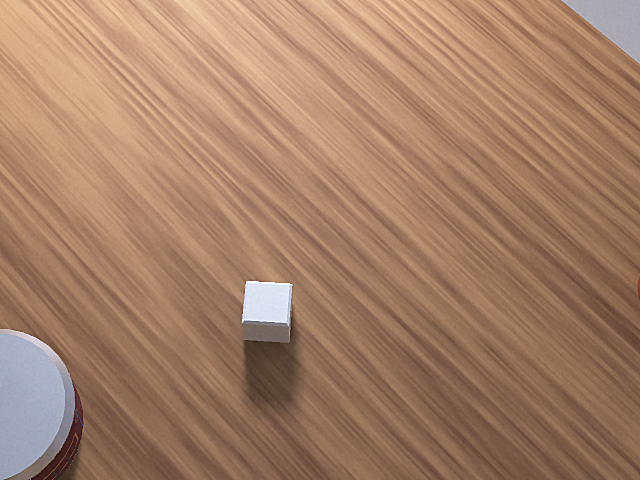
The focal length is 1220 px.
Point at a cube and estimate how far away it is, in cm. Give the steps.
Position in the image: (267, 311)
Edge pixels: (265, 340), (269, 282)
Apparent size = sqrt((269 - 265)^2 + (340 - 282)^2) = 58 px
Actual size ≈ 3.1 cm
Distance = focal length * actual size / apparent size = 1220 * 3.1 / 58 = 65.2 cm
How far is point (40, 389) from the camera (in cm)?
59.4
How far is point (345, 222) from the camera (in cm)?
67.9
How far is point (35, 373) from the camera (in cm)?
59.8
